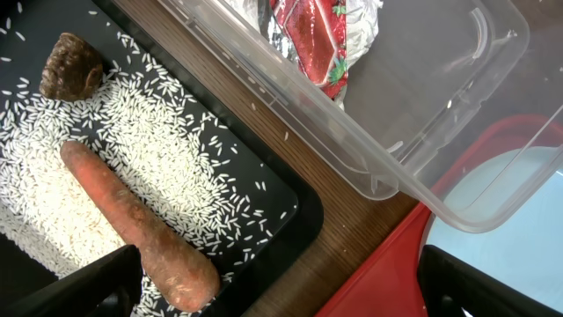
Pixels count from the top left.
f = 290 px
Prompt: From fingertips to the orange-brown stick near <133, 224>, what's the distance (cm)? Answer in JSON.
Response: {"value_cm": 13.7}

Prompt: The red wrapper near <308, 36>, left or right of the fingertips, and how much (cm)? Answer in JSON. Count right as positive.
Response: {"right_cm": 1.8}

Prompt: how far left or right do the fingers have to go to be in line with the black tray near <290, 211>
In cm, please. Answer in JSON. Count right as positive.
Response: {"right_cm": 0.8}

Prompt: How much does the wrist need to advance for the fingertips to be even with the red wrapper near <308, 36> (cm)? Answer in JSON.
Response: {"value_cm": 13.0}

